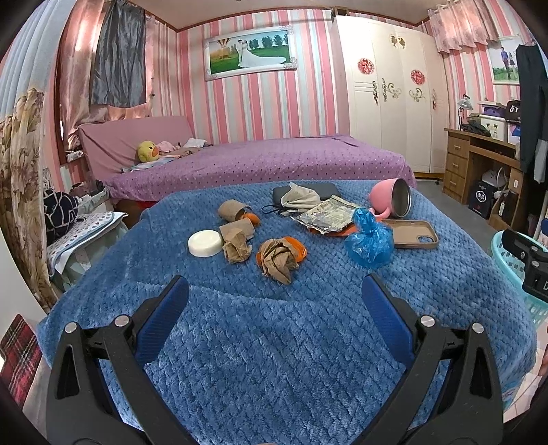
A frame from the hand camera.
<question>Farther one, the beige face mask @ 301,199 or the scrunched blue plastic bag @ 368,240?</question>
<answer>The beige face mask</answer>
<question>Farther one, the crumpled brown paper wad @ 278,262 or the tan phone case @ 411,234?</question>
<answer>The tan phone case</answer>
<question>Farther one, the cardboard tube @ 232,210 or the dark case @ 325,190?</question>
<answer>The dark case</answer>
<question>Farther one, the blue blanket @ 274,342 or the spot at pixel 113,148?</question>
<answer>The spot at pixel 113,148</answer>
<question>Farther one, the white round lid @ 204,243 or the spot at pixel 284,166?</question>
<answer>The spot at pixel 284,166</answer>
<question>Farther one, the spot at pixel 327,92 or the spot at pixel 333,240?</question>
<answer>The spot at pixel 327,92</answer>
